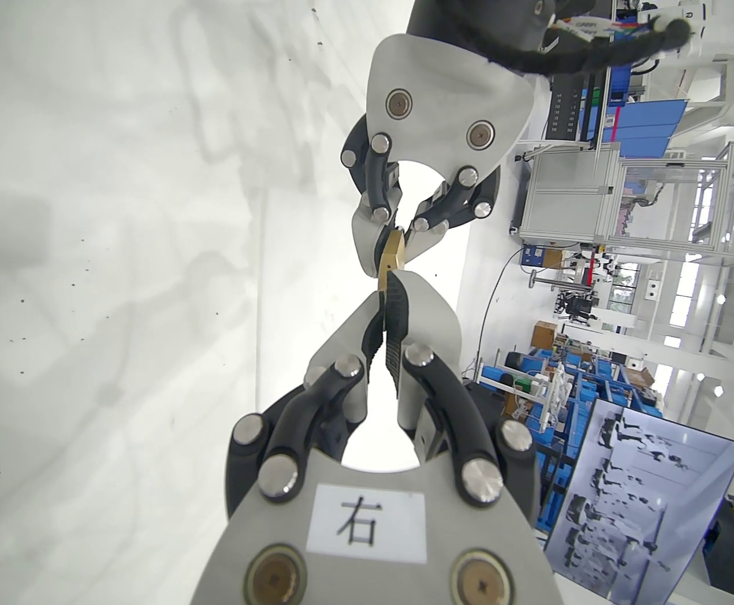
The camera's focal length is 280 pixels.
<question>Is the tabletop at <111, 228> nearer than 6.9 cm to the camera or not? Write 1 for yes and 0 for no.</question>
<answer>0</answer>
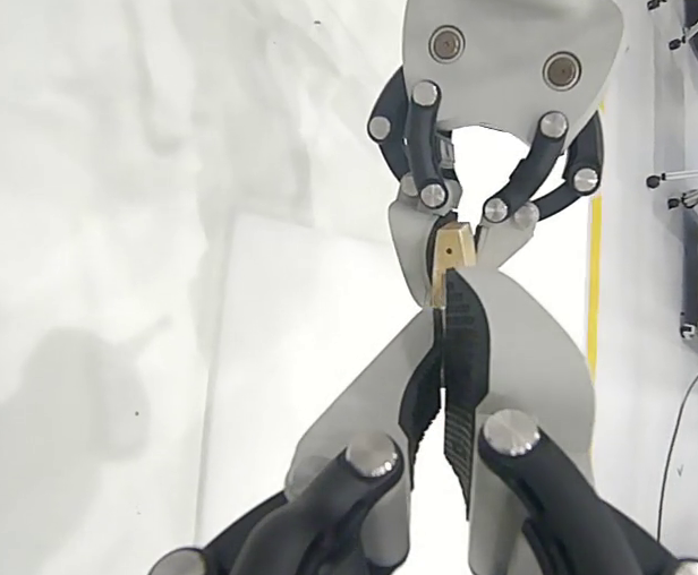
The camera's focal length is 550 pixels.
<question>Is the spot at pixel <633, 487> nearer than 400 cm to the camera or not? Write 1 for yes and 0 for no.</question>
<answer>1</answer>
